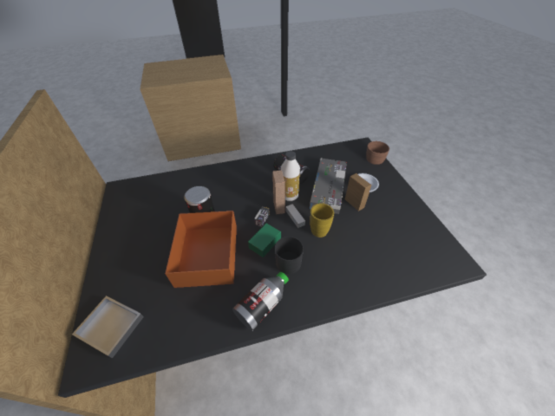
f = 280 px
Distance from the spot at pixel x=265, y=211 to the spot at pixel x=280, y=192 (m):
0.084
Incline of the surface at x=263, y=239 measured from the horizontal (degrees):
0
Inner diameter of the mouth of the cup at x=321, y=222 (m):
0.059
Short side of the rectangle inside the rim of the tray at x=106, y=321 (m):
0.091
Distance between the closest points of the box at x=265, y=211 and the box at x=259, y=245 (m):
0.021
